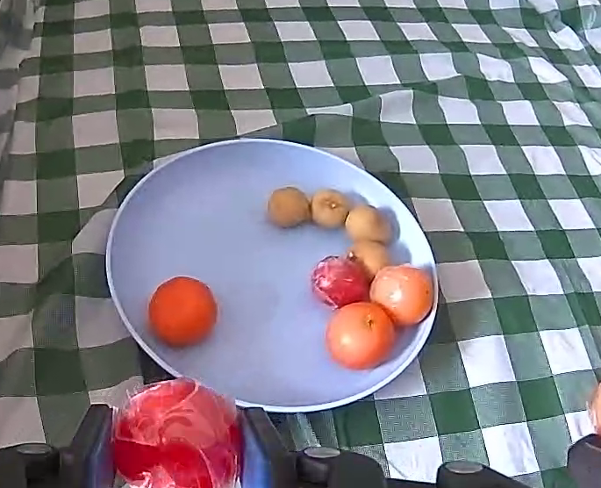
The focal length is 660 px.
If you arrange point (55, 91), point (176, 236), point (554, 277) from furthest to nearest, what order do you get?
point (55, 91) > point (554, 277) > point (176, 236)

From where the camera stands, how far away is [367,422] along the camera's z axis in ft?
1.120

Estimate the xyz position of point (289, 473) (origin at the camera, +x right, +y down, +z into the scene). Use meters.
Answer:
(-0.001, 0.038, 0.105)

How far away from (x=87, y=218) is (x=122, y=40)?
191 mm

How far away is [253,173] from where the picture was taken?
42.2 centimetres

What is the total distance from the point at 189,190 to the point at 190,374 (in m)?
0.127

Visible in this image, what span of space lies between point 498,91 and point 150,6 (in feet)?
1.035

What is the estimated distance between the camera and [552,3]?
615 millimetres

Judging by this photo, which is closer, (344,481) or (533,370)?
(344,481)

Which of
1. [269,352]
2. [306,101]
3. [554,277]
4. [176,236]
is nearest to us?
[269,352]

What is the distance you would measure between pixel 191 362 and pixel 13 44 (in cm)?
31.9

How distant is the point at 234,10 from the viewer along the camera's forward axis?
1.834 ft

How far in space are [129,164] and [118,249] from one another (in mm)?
95

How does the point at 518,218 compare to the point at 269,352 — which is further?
the point at 518,218

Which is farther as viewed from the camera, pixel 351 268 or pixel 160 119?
pixel 160 119

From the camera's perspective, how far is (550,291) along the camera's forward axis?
0.413m

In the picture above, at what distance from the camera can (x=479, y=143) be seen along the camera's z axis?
1.639 feet

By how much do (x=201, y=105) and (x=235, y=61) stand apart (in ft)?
0.211

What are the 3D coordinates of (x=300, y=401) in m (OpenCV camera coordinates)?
(0.001, 0.081, 0.331)

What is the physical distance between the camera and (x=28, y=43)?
0.489 metres

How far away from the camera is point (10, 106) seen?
1.430 ft

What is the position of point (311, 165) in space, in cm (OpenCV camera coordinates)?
(0.8, -5.1, 42.6)

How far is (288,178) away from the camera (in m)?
0.425
